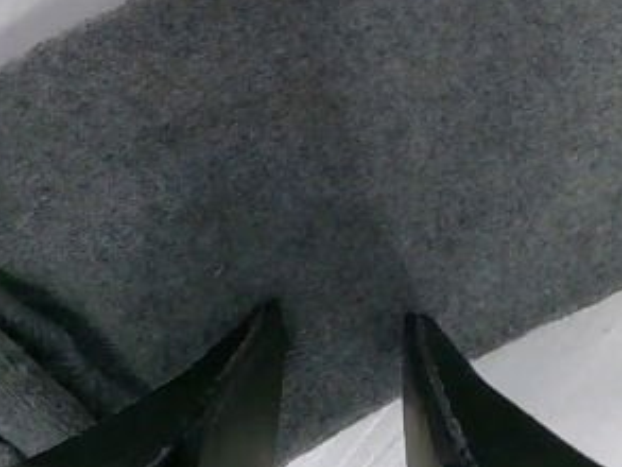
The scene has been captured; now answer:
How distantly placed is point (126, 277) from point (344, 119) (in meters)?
0.04

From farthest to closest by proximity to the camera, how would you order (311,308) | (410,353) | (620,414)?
1. (620,414)
2. (311,308)
3. (410,353)

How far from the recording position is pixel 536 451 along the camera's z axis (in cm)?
8.5

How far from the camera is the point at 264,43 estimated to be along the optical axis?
0.13 m

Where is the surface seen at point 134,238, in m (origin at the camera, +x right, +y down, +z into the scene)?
(-0.028, 0.001, 0.137)

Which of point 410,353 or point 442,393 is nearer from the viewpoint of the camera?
point 442,393

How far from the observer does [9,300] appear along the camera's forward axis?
13.8 centimetres

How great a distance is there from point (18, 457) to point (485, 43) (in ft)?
0.34

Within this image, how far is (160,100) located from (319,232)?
0.113 ft

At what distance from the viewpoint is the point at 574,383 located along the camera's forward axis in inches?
6.77

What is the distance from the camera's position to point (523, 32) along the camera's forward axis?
0.437 ft

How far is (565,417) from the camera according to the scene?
0.17 meters

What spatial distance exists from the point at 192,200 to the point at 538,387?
84mm

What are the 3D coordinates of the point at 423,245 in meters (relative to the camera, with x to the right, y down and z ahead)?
(0.020, 0.002, 0.146)

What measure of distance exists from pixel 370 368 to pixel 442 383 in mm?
48

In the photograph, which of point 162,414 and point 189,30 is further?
point 189,30

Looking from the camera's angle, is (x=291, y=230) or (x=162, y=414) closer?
(x=162, y=414)

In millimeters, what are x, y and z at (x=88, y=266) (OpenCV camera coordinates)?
(-36, 5, 137)

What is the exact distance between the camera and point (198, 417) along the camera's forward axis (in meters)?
0.10

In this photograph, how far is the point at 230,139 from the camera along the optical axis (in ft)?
0.44

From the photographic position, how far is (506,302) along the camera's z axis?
0.15 metres

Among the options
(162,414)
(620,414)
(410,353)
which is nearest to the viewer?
(162,414)

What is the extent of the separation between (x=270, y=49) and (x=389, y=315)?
0.05 metres
